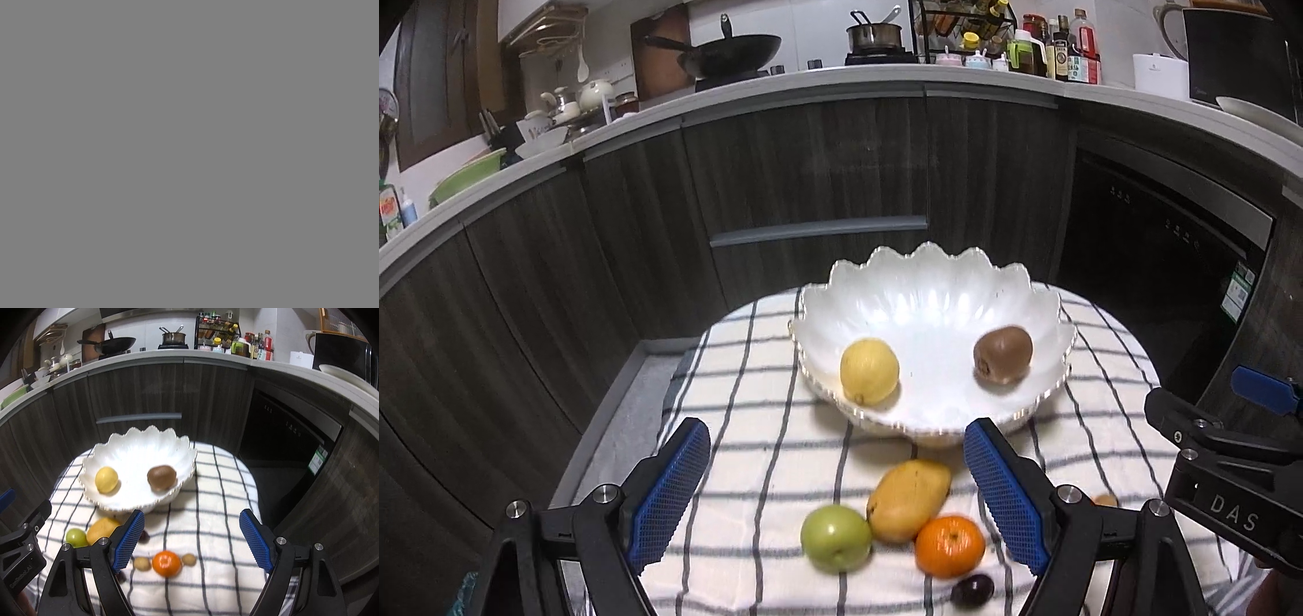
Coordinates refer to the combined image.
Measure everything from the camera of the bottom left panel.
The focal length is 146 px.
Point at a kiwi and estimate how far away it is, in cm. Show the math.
Pixel: (162, 477)
Opposite edges: (148, 482), (176, 474)
Size in pixels = sqrt((176 - 148)^2 + (482 - 474)^2) = 29 px
True size: about 6.2 cm
Distance from the camera = focal length * true size / size in pixels = 146 * 6.2 / 29 = 31.2 cm
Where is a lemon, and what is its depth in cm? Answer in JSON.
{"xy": [106, 479], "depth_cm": 28.1}
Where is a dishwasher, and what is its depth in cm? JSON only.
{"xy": [289, 436], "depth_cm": 45.0}
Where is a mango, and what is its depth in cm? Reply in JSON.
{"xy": [102, 530], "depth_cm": 21.3}
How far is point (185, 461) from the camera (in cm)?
35.6
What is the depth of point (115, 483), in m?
0.303
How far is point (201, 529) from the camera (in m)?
0.267
